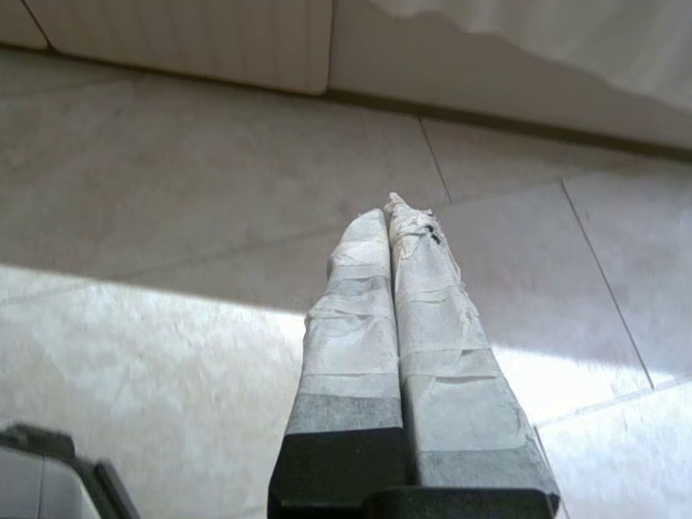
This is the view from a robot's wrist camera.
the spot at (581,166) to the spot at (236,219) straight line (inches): 22
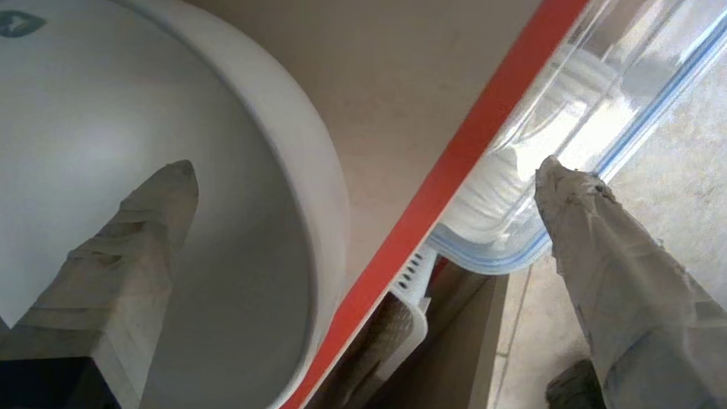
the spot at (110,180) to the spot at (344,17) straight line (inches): 4
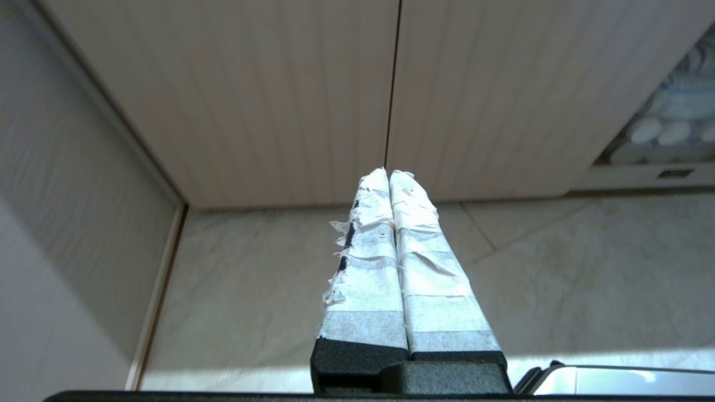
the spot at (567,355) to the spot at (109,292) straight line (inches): 33
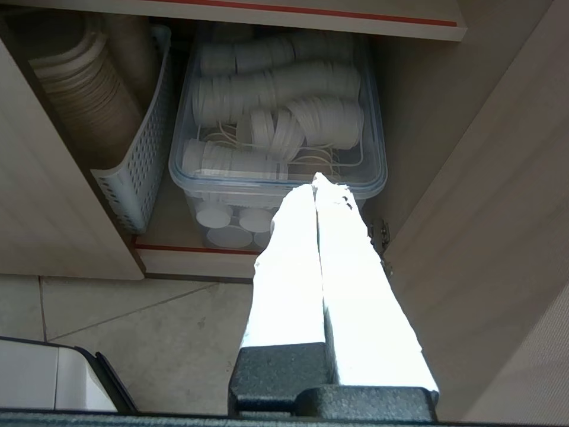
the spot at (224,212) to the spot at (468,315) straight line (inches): 15
